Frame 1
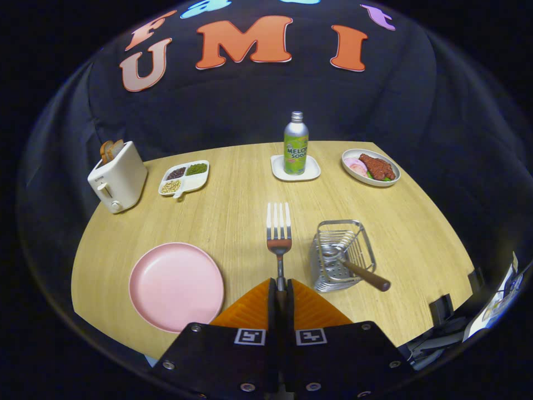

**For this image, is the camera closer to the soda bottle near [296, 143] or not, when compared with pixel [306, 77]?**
yes

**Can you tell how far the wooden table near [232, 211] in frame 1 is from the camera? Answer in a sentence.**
The distance between the camera and the wooden table near [232, 211] in frame 1 comes out to 407 mm.

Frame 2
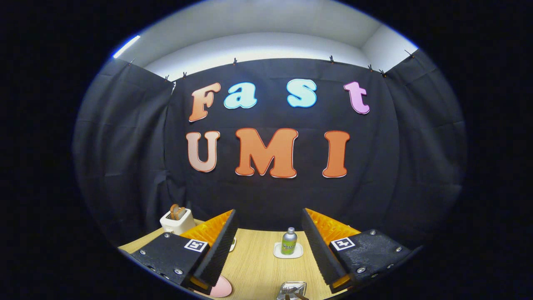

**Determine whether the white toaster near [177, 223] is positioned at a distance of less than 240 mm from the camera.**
no

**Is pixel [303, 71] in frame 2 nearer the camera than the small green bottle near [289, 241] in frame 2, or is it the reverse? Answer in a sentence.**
Pixel [303, 71] in frame 2 and the small green bottle near [289, 241] in frame 2 differ in depth, and the closer of them is the small green bottle near [289, 241] in frame 2.

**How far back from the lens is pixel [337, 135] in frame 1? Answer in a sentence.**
The distance from the camera to pixel [337, 135] in frame 1 is 706 mm.

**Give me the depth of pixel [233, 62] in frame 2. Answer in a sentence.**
The image puts pixel [233, 62] in frame 2 at a depth of 770 mm.

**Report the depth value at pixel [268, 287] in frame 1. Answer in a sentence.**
Pixel [268, 287] in frame 1 has a depth from the camera of 120 mm.

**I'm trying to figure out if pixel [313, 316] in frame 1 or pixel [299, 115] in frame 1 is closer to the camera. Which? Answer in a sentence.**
Of pixel [313, 316] in frame 1 and pixel [299, 115] in frame 1, the camera is closer to pixel [313, 316] in frame 1.

